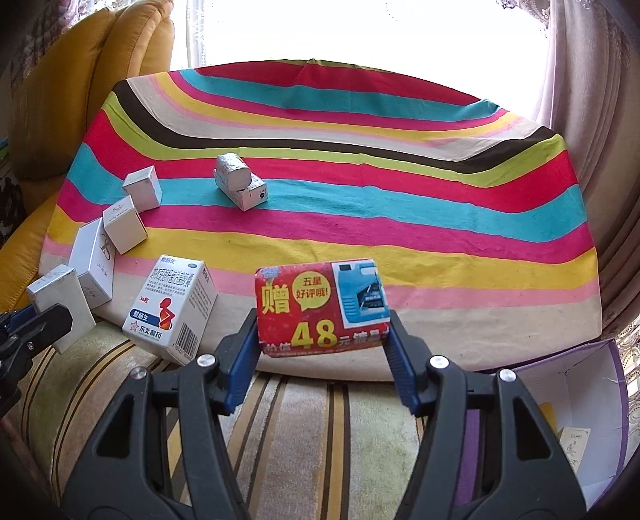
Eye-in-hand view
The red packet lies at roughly 10.2 centimetres from the camera.
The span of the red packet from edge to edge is 5.7 centimetres.
